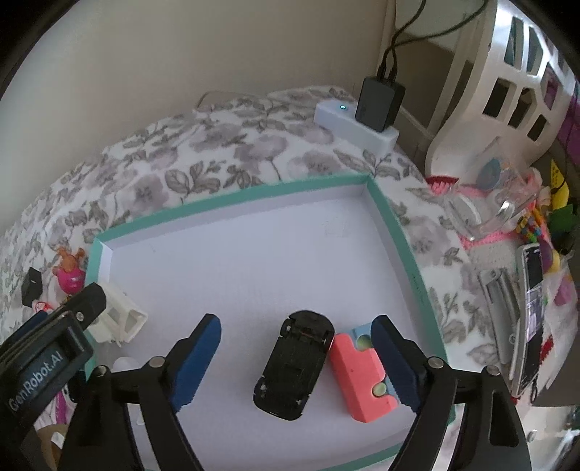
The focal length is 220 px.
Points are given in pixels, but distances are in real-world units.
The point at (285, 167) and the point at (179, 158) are 15 centimeters apart.
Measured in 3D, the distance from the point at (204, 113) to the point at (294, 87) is 19 centimeters.
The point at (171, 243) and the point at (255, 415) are 17 centimeters apart.
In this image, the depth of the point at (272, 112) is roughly 30 centimeters.
